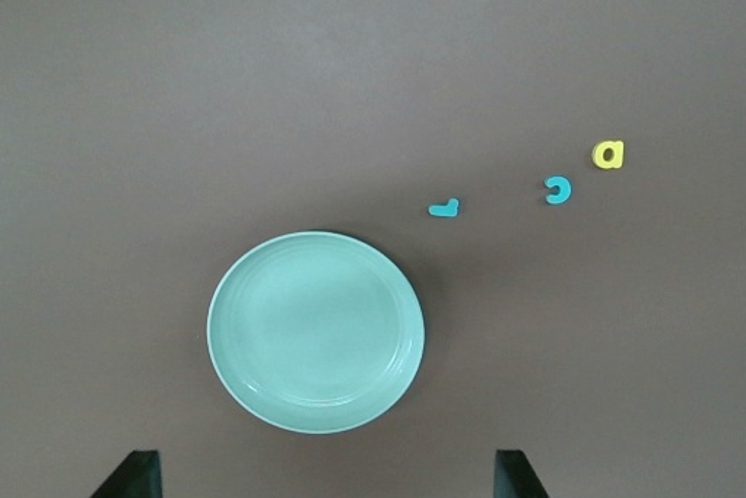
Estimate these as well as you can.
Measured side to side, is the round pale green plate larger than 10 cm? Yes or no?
Yes.

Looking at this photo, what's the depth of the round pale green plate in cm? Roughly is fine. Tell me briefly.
The round pale green plate sits about 54 cm away.

